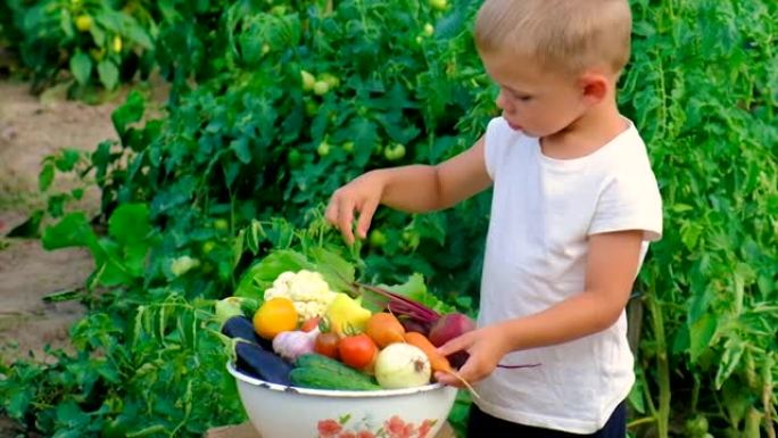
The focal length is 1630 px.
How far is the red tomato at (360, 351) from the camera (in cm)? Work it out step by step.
Opposite edges: (338, 350), (378, 350)
Actual size ≈ 6.3 cm
Size in pixels = 378 - 338 = 40 px
Depth = focal length * actual size / size in pixels = 1630 * 6.3 / 40 = 256.7 cm
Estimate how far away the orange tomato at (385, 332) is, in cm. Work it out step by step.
Opposite edges: (365, 330), (405, 330)
Actual size ≈ 6.4 cm
Size in pixels = 405 - 365 = 40 px
Depth = focal length * actual size / size in pixels = 1630 * 6.4 / 40 = 260.8 cm
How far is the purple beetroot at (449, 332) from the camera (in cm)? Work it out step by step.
Opposite edges: (474, 323), (447, 357)
Actual size ≈ 7.3 cm
Size in pixels = sqrt((474 - 447)^2 + (357 - 323)^2) = 43 px
Depth = focal length * actual size / size in pixels = 1630 * 7.3 / 43 = 276.7 cm
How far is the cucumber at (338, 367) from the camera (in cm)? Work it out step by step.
Opposite edges: (294, 361), (370, 375)
Actual size ≈ 12.1 cm
Size in pixels = sqrt((370 - 294)^2 + (375 - 361)^2) = 77 px
Depth = focal length * actual size / size in pixels = 1630 * 12.1 / 77 = 256.1 cm
